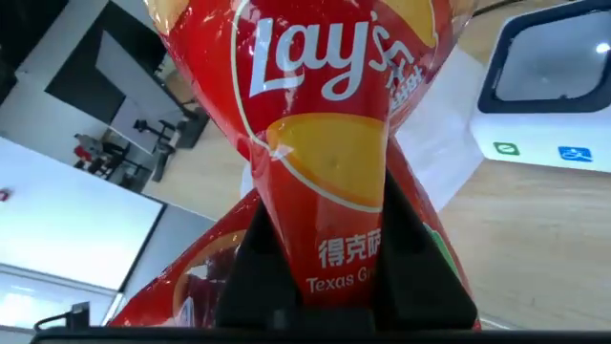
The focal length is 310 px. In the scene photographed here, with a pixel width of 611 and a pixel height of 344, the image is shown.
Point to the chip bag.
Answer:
(325, 163)

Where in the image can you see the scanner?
(559,71)

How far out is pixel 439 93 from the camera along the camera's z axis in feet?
0.938
